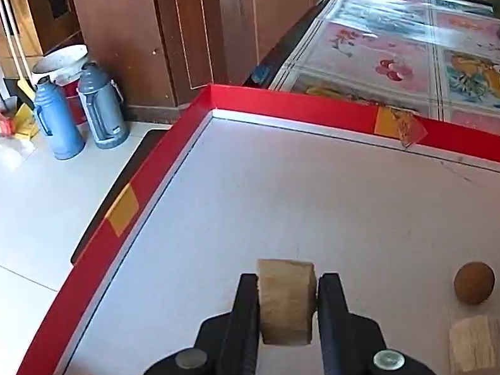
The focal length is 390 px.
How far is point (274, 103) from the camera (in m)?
0.274
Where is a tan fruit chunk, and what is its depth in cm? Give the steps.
Position in the image: (285, 300)
Opposite edges: (286, 259), (286, 346)
Size in the image = 346 - 259 = 87 px
Real size ≈ 2.5 cm
Depth = focal length · real size / size in the image = 390 · 2.5 / 87 = 11.2 cm
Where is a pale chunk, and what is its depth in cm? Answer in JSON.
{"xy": [475, 345], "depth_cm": 14.1}
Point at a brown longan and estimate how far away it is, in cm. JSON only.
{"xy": [473, 281], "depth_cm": 16.9}
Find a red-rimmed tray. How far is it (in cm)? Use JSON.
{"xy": [341, 114], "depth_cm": 26.6}
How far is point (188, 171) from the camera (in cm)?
24.3
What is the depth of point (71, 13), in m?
1.660
